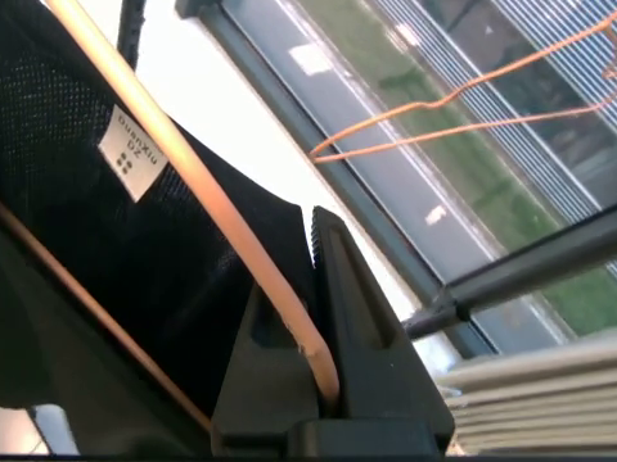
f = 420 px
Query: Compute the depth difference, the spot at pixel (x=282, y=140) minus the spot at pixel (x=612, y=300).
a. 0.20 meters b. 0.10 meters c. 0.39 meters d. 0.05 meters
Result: c. 0.39 meters
